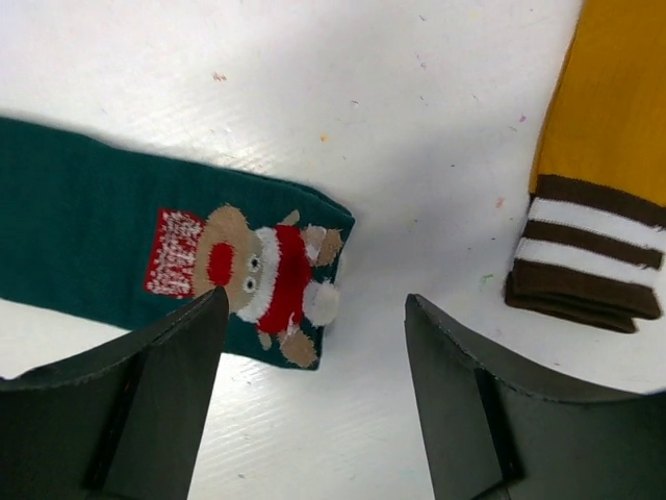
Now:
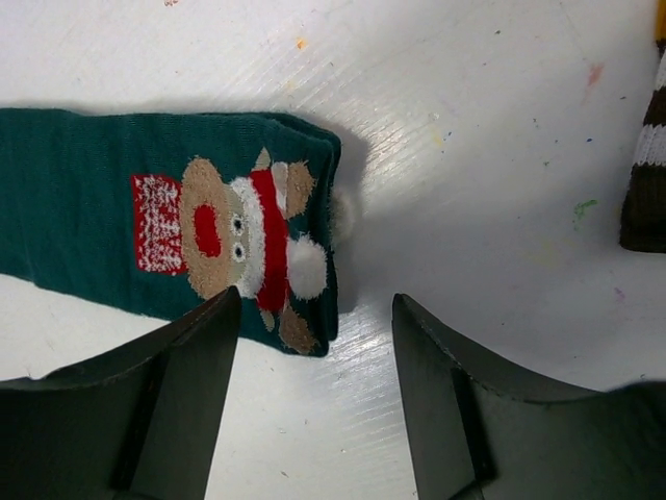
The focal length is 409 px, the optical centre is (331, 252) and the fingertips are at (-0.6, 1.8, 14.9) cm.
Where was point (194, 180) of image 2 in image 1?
[218, 222]
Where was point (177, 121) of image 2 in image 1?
[219, 174]
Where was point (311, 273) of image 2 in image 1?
[331, 308]
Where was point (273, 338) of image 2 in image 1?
[271, 355]
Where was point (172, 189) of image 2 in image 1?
[196, 226]
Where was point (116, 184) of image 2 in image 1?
[140, 214]
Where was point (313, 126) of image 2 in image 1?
[335, 202]
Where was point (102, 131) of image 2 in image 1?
[135, 166]
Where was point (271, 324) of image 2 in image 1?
[267, 344]
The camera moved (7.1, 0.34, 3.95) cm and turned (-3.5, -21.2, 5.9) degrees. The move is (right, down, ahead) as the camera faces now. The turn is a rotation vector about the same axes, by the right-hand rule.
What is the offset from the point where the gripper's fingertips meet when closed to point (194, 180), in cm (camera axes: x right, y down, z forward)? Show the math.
In image 1: (218, 222)
Lens distortion: small
Corrected for the turn = (218, 222) rotated by (3.5, 21.2, -5.9) degrees = (368, 202)
Parallax in x = 368 − 194 = 174 px
Pixels from centre = 368 − 331 = 37 px
Depth = (focal length × move right − pixels from centre × move ahead) / parallax = (409 × 7.1 − 37 × 3.95) / 174 = (2903.9 − 146.15) / 174 = 2757.75 / 174 = 15.8 cm
Right of the camera = (x − centre x) × depth / focal length = (194 − 331) × 15.8 / 409 = -5.3 cm
Down from the camera = (y − centre y) × depth / focal length = (180 − 252) × 15.8 / 409 = -2.8 cm
Offset = (right, down, depth) − fingertips = (-5.3, -2.8, 15.8) − (-0.6, 1.8, 14.9) = (-4.7, -4.6, 0.9) cm
Between the fingers? no
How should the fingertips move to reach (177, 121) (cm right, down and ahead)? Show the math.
In image 1: (219, 174)
Lens distortion: small
Corrected for the turn = (219, 174) rotated by (3.5, 21.2, -5.9) degrees = (364, 155)
Parallax in x = 364 − 177 = 187 px
Pixels from centre = 364 − 331 = 33 px
Depth = (focal length × move right − pixels from centre × move ahead) / parallax = (409 × 7.1 − 33 × 3.95) / 187 = (2903.9 − 130.35) / 187 = 2773.55 / 187 = 14.8 cm
Right of the camera = (x − centre x) × depth / focal length = (177 − 331) × 14.8 / 409 = -5.6 cm
Down from the camera = (y − centre y) × depth / focal length = (121 − 252) × 14.8 / 409 = -4.7 cm
Offset = (right, down, depth) − fingertips = (-5.6, -4.7, 14.8) − (-0.6, 1.8, 14.9) = (-5.0, -6.5, -0.1) cm
Between the fingers? no
